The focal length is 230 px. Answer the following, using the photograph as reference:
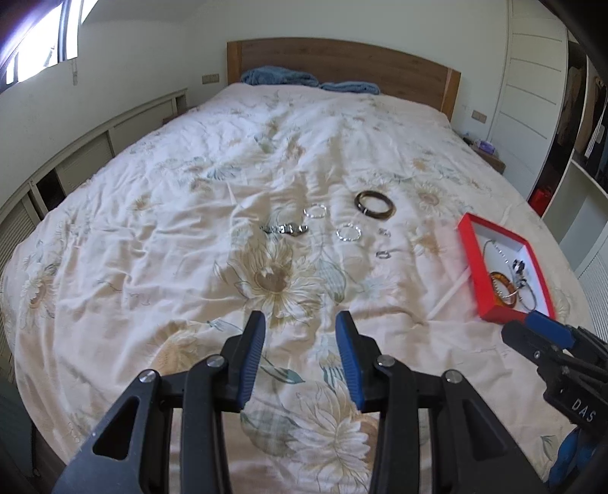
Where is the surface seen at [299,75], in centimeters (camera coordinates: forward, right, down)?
(121.1, -1.2, -120.1)

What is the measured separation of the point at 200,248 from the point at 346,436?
0.28 meters

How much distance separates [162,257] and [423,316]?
36.4 cm

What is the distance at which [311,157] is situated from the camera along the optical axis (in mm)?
489

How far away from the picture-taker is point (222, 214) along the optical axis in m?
0.35

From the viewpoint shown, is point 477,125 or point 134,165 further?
point 477,125

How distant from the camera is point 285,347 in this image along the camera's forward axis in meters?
0.23

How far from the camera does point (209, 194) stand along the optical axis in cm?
38.9

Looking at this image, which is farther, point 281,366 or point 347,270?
point 347,270

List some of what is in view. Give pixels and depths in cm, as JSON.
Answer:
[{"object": "rumpled floral quilt", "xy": [190, 228], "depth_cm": 32.5}]

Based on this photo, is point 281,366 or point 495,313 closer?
point 281,366

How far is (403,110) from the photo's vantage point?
1.12 metres

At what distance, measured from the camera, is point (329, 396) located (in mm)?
188

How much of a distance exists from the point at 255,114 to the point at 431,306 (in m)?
0.97

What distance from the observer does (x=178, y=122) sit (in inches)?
34.85

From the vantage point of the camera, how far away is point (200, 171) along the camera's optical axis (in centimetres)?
46.9

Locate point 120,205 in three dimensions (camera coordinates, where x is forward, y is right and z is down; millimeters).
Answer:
(381, -386, -107)

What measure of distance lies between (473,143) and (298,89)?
59.52 inches
